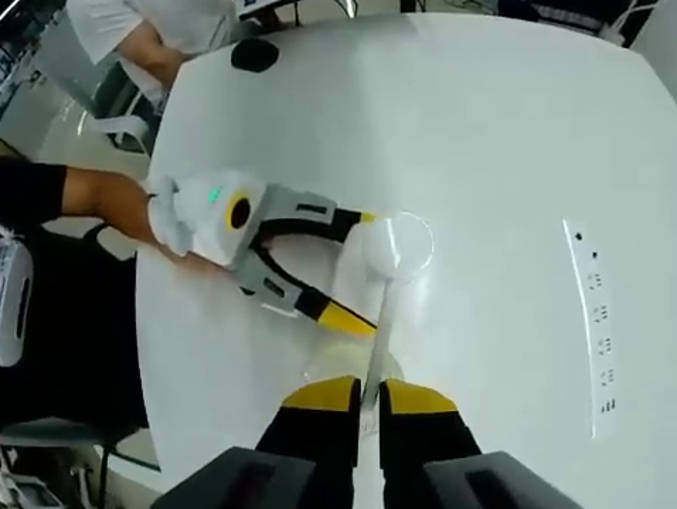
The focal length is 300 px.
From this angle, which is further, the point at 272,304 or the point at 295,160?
the point at 295,160

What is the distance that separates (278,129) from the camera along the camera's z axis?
0.347m

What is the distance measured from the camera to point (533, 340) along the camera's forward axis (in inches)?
9.99

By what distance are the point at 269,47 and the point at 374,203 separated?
311 mm

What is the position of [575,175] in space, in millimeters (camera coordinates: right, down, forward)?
(306, -101, 287)

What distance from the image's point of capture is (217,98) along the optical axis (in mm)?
382

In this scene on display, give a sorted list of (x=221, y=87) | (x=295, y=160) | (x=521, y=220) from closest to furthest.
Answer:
(x=521, y=220) → (x=295, y=160) → (x=221, y=87)

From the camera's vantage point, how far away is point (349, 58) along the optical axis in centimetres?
37.1

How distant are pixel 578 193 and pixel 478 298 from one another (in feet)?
0.668

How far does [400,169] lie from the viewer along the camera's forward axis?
31.2 centimetres

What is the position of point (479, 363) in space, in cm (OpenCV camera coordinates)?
(13.7, 10.9, 25.7)

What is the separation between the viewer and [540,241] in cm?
27.3

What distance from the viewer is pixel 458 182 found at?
0.300 meters

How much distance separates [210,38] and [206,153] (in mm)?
462

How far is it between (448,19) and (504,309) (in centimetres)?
49.4

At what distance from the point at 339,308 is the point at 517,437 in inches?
9.63

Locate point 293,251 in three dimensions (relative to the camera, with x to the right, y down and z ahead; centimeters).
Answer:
(-4.6, -0.3, 30.7)

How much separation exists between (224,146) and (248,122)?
46mm

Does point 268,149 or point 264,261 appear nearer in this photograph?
point 264,261

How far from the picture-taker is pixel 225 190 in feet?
0.616

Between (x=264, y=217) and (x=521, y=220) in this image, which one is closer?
(x=264, y=217)

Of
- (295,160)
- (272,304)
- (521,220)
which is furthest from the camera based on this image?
(295,160)

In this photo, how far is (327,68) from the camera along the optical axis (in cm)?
36.9
